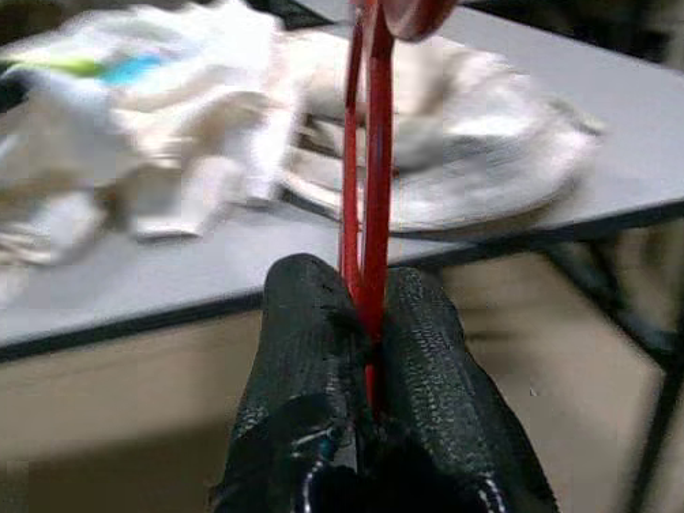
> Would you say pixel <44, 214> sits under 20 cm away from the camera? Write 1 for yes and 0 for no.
0
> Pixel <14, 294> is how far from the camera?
32.6 cm
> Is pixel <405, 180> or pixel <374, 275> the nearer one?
pixel <374, 275>
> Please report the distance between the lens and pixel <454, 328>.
7.5 cm
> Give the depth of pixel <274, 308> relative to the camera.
7.5 cm
